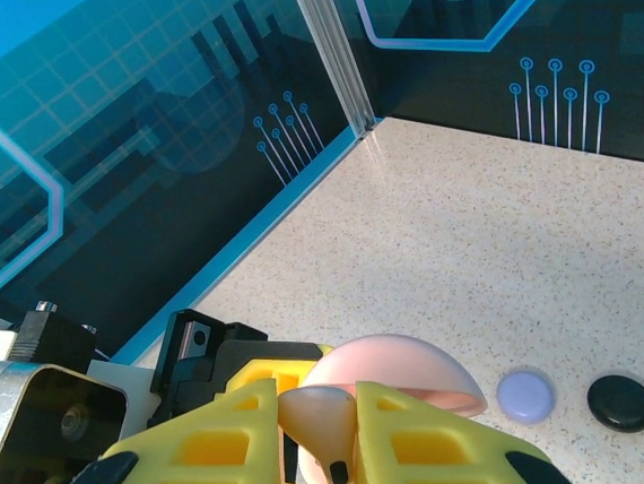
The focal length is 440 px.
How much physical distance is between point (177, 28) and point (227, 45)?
0.269 ft

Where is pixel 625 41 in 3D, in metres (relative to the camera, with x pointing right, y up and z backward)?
(0.328, 0.217, -0.481)

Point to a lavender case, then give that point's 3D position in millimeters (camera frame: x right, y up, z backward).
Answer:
[525, 396], at (191, -145, -416)

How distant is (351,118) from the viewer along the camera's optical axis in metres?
0.879

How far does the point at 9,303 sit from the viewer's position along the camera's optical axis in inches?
23.28

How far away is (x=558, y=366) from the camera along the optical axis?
1.441 ft

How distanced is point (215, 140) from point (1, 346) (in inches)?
24.70

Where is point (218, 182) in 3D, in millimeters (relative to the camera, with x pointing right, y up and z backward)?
(-175, 100, -745)

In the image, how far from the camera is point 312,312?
603 millimetres

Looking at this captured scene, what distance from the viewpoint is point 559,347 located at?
45.1cm

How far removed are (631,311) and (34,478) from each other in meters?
0.513

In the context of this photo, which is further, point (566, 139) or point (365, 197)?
point (365, 197)

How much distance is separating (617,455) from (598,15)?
1.450 feet

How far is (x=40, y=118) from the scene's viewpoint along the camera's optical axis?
21.58 inches

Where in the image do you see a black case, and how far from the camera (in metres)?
(621, 403), 0.384 metres

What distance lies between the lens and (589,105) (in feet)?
1.833

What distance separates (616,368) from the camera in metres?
0.419

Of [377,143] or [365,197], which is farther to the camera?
[377,143]

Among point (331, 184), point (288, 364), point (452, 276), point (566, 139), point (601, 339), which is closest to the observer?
point (288, 364)
